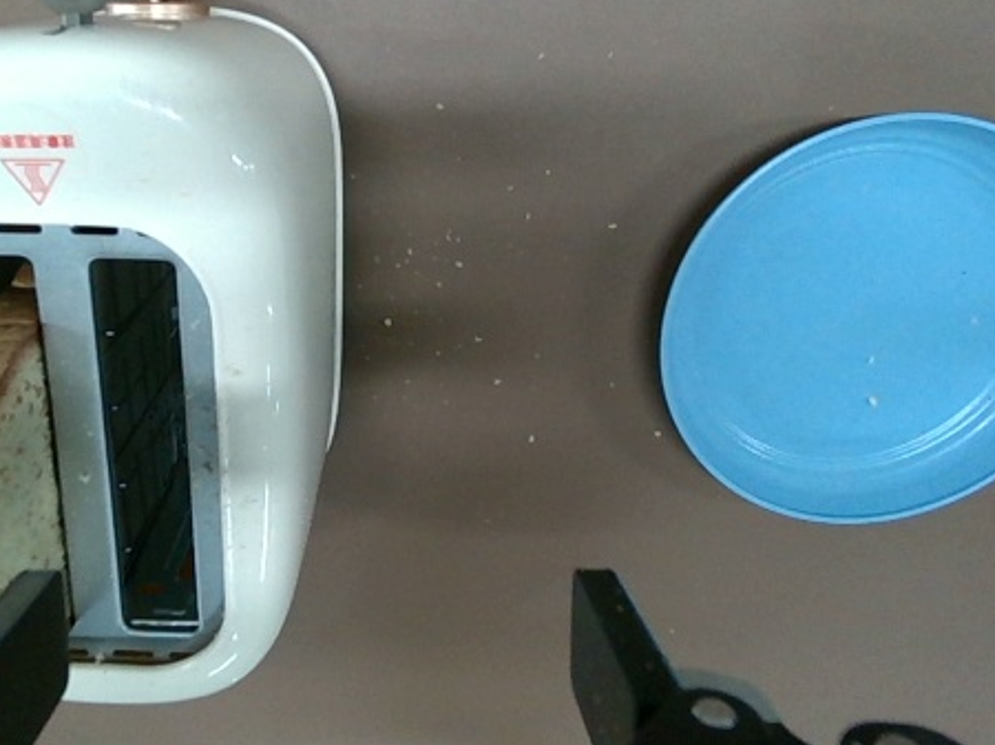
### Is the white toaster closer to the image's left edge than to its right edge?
Yes

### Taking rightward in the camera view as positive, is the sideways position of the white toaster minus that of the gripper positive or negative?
Negative

